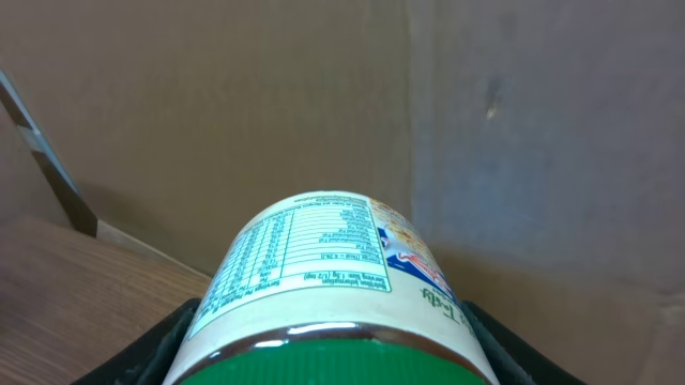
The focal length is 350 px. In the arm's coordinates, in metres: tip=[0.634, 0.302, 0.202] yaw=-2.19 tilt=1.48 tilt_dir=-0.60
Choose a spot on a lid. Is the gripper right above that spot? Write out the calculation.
Lid: pixel (324, 362)
Where the gripper would land: (338, 317)
Gap right in the picture ≈ 0.002 m
Gap up in the picture ≈ -0.032 m
Picture right, in the arm's axes = (cos(yaw), sin(yaw)) = (cos(-2.19), sin(-2.19)) = (-0.580, -0.814)
Picture up, in the arm's axes = (-sin(yaw), cos(yaw)) = (0.814, -0.580)
Move = gap right × picture right + gap up × picture up = 0.002 × (-0.580, -0.814) + (-0.032) × (0.814, -0.580) = (-0.027, 0.017) m
Target = tip + move = (0.634, 0.302) + (-0.027, 0.017) = (0.607, 0.319) m
Length of the move = √((-0.027)² + 0.017²) = 0.032 m
Lined up (within 0.02 m)? 0.032 ≥ 0.02, so no
